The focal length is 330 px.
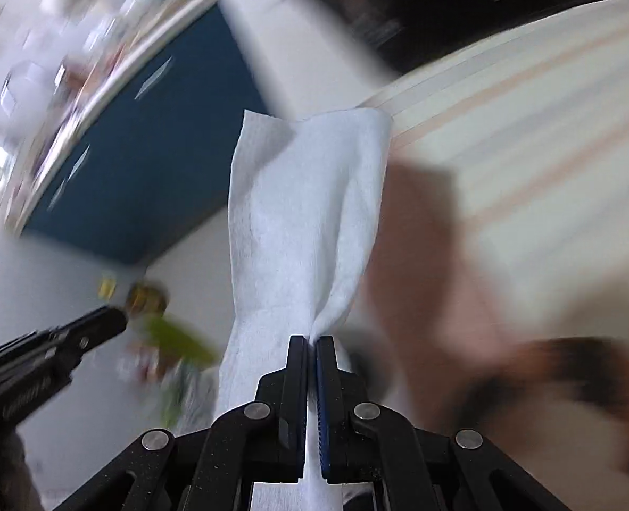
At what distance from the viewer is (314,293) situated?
0.414 ft

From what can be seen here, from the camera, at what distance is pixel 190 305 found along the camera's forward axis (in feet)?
4.485

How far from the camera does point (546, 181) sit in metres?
0.169

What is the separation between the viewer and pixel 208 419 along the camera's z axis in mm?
1113

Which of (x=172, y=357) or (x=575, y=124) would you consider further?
(x=172, y=357)

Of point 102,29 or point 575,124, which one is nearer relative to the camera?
point 575,124

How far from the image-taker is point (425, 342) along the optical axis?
180 millimetres

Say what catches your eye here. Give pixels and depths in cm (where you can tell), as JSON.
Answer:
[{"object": "bench", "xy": [579, 124]}, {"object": "white tissue", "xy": [308, 199], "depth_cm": 14.2}]

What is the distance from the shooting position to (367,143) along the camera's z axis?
0.478 ft

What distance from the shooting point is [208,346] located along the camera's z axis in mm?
1255

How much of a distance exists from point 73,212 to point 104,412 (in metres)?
0.809

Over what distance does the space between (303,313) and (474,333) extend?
106 millimetres

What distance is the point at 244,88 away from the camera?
3.041 ft

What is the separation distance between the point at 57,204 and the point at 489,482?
1405 mm

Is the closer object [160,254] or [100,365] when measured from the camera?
[100,365]

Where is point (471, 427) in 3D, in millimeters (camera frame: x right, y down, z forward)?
(90, 97, 152)

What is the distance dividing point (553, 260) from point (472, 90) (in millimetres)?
142

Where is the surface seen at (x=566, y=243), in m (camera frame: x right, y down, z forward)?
(0.151, -0.008, 0.154)
